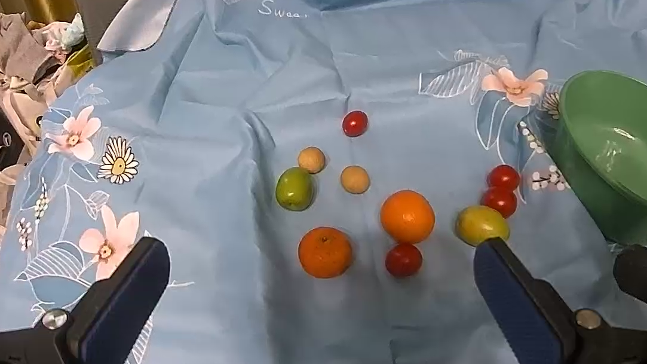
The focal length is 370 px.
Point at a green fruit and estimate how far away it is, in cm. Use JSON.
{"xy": [293, 189], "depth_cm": 31.6}
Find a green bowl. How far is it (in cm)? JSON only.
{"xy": [622, 146], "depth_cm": 33.4}
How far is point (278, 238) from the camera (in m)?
0.30
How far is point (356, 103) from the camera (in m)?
0.40
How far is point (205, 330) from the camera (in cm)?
24.6
